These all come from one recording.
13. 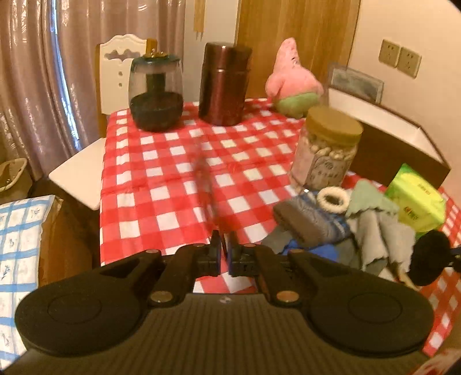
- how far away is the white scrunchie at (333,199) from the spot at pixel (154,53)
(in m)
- ~0.443m
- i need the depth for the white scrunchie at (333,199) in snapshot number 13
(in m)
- ~0.298m
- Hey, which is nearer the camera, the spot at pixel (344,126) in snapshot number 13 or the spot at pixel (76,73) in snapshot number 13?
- The spot at pixel (344,126) in snapshot number 13
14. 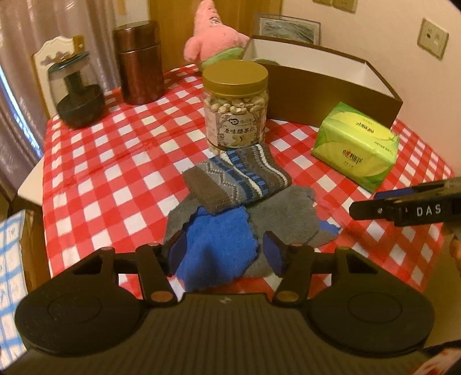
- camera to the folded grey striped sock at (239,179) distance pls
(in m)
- ~0.274m
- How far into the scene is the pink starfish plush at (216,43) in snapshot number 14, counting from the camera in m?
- ~0.466m
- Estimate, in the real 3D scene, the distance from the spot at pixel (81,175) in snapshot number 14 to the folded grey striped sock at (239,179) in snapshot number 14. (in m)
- ~0.275m
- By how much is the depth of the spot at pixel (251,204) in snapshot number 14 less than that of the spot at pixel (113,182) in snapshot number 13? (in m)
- 0.046m
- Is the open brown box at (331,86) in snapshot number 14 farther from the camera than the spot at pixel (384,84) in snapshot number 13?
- Nope
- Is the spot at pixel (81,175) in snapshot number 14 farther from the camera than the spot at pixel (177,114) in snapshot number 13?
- Nope
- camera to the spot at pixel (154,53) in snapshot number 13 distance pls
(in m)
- ~0.379m
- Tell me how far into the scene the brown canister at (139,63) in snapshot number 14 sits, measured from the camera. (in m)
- ~0.392m
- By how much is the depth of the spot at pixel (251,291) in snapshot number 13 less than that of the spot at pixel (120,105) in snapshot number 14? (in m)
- 0.239m
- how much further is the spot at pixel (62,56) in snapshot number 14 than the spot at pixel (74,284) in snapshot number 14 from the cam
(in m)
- ~0.522m
